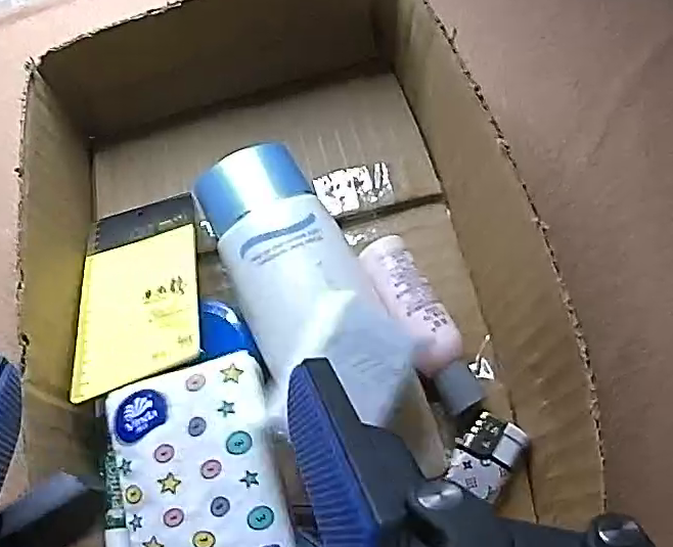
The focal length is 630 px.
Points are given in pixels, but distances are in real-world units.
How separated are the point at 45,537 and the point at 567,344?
154 millimetres

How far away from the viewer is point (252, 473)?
0.633 feet

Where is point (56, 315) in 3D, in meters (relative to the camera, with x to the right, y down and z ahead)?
(-0.104, 0.017, 0.220)

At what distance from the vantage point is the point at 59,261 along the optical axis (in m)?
0.233

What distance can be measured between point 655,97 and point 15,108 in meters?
0.354

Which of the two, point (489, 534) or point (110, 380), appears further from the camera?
point (110, 380)

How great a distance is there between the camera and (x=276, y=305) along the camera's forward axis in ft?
0.734

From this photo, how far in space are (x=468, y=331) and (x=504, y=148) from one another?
2.95 inches

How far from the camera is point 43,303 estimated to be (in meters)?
0.213

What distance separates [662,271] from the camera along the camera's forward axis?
25.6 cm

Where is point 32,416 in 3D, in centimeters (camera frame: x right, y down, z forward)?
(-9.6, 4.9, 18.4)

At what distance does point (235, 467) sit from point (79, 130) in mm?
184

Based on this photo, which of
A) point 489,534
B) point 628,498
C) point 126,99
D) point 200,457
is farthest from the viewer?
point 126,99

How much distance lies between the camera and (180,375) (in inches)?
8.10

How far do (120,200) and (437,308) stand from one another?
0.155m

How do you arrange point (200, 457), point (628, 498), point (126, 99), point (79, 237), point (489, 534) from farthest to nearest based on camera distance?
1. point (126, 99)
2. point (79, 237)
3. point (628, 498)
4. point (200, 457)
5. point (489, 534)

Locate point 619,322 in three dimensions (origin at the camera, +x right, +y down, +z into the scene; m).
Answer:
(0.122, 0.023, 0.250)

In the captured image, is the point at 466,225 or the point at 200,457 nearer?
the point at 200,457

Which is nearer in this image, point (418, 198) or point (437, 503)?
point (437, 503)

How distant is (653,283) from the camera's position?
0.254 meters

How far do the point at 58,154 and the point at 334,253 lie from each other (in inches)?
5.14

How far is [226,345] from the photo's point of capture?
0.739 feet

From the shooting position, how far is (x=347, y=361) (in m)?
0.215
